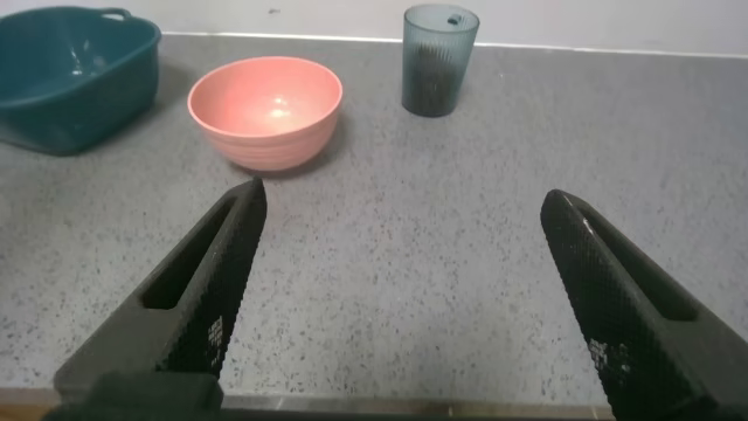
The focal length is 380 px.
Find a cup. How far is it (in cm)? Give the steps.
Location: (437, 66)
Edge pixels: (404, 59), (468, 61)
Span in the image = √((468 − 404)² + (61 − 59)²) = 64 px
Actual span ≈ 7.3 cm
Depth = focal length × actual span / span in the image = 380 × 7.3 / 64 = 43.3 cm
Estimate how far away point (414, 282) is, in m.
0.310
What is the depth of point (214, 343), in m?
0.083
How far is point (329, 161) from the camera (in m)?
0.410
